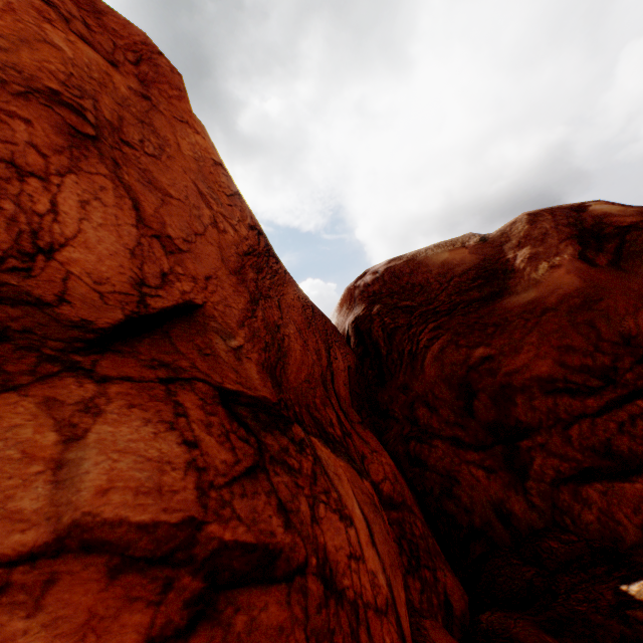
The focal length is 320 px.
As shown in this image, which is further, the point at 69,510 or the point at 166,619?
the point at 69,510

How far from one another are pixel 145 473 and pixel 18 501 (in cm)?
79

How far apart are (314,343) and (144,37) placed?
8.60 m

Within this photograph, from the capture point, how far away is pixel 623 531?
22.9 ft

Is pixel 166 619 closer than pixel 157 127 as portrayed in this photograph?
Yes

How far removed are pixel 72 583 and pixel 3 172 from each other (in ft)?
15.6

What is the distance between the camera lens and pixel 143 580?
2113 millimetres

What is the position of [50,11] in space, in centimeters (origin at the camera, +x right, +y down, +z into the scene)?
(-496, -568, 589)

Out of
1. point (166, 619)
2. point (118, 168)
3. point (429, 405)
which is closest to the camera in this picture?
point (166, 619)

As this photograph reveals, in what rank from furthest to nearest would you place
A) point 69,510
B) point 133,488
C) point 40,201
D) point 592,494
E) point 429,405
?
point 429,405, point 592,494, point 40,201, point 133,488, point 69,510

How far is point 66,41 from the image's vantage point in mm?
5898

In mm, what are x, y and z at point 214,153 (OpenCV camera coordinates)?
(-3021, -4752, 9078)

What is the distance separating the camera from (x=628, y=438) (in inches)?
280

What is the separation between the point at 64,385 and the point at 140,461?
109cm

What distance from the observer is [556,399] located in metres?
8.11

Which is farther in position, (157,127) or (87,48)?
(157,127)

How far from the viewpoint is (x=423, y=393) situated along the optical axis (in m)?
10.4

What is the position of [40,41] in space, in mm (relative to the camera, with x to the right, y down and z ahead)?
(-4814, -4797, 5512)

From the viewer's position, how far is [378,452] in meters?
8.12

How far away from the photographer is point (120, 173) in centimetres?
554

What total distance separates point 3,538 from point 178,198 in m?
6.31

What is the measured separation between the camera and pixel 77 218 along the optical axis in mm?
4629

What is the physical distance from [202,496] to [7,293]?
10.3 ft
